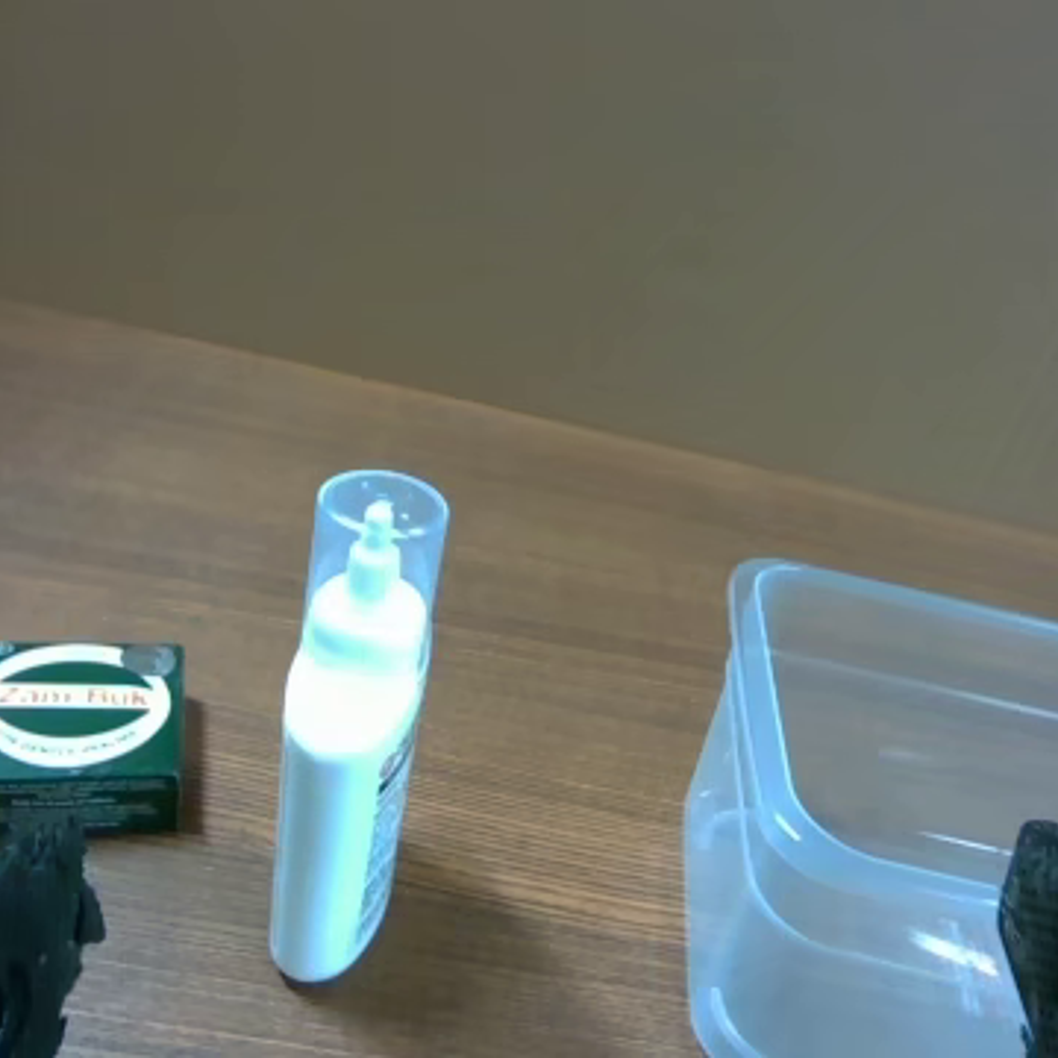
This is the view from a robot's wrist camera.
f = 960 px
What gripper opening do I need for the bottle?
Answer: To grasp the bottle, the gripper must open about 28 millimeters.
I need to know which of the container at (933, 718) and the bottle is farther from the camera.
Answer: Between the container at (933, 718) and the bottle, the object deeper in the scene is the container.
